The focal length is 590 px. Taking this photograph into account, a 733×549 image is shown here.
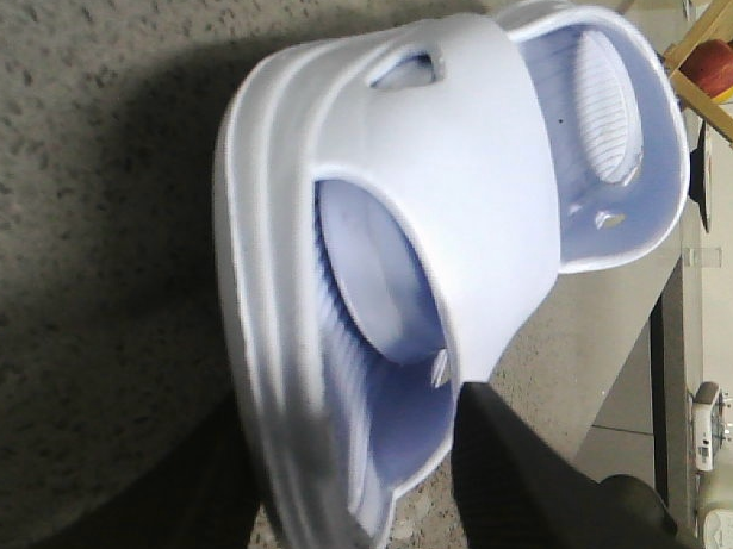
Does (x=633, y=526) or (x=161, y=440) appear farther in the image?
(x=161, y=440)

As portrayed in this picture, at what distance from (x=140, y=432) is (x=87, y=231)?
46 millimetres

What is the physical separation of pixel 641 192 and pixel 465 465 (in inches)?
6.51

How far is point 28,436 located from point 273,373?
0.055m

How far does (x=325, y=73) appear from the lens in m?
0.120

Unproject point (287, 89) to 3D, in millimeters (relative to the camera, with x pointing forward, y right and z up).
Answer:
(114, -15, 36)

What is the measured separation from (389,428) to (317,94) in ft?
0.259

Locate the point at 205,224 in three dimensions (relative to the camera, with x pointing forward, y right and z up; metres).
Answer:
(0.149, -0.041, 0.013)

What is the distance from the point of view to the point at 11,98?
0.360 feet

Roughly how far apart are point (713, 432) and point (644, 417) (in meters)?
0.194

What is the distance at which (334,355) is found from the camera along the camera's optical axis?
0.439 feet

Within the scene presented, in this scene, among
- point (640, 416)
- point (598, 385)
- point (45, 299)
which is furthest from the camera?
point (640, 416)

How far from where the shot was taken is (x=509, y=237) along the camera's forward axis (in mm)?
138

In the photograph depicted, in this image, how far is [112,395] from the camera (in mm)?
128

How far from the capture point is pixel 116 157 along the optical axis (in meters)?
0.128

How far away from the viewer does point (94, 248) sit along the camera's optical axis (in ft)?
0.407

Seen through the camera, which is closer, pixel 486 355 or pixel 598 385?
pixel 486 355

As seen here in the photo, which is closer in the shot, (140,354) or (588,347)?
(140,354)

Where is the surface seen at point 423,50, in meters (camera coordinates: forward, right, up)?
(0.133, 0.013, 0.051)

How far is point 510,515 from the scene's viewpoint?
86 mm

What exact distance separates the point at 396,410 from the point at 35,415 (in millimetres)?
77

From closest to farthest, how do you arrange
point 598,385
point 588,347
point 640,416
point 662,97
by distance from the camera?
1. point 662,97
2. point 588,347
3. point 598,385
4. point 640,416

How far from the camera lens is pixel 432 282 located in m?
0.123
